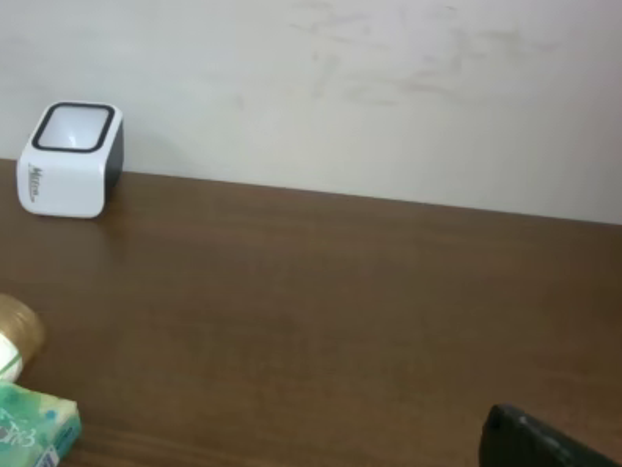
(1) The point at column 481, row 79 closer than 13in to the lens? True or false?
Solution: false
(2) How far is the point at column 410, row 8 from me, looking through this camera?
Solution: 21.6in or so.
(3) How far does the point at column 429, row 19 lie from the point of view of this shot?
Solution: About 21.9in from the camera.
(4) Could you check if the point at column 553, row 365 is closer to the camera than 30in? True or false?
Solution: true
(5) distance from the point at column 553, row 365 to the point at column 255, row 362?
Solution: Somewhere around 8.8in.
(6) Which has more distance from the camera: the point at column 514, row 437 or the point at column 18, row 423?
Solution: That would be the point at column 18, row 423.
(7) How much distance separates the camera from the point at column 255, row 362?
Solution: The depth is 14.0in.
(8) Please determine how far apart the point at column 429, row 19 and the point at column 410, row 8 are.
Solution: approx 0.9in
